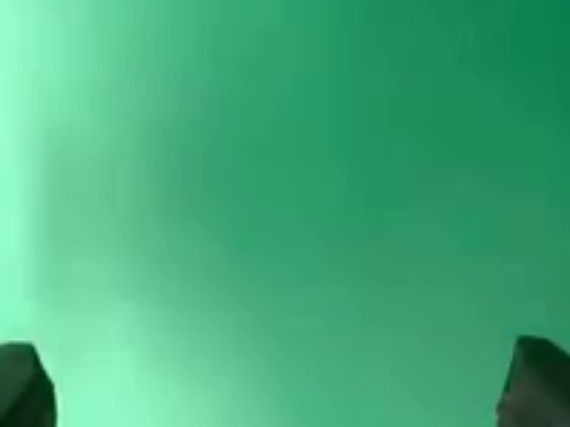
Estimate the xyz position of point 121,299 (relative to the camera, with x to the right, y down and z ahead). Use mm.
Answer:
(-39, 20, 216)

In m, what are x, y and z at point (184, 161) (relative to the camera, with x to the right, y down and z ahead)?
(-0.024, -0.012, 0.213)

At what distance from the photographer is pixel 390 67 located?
0.702ft

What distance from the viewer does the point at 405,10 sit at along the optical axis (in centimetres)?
21.2

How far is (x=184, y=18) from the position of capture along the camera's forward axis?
0.209 m

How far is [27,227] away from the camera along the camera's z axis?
0.212 meters

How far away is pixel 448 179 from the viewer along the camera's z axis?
219mm

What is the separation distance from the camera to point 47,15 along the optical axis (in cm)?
20.6

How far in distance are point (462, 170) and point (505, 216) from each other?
1.5 centimetres

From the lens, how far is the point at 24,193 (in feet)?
0.693

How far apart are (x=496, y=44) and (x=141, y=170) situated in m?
0.085

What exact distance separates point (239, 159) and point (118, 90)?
0.032 m

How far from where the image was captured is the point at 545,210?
223 millimetres

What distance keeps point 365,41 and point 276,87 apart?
0.022 m

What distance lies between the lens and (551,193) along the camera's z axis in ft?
0.729

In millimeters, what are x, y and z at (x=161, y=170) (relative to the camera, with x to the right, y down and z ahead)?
(-29, -10, 213)

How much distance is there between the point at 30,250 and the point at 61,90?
0.125 feet
